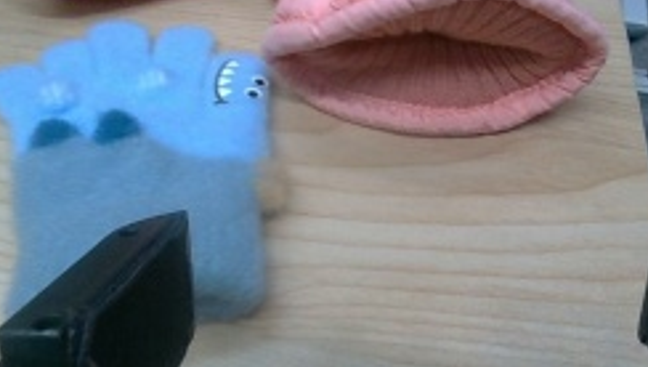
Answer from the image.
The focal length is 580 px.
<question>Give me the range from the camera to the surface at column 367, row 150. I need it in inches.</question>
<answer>~7.0 inches.</answer>
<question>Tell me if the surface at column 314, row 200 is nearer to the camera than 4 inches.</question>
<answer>No.</answer>
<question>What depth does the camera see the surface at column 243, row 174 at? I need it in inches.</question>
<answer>~6.1 inches.</answer>
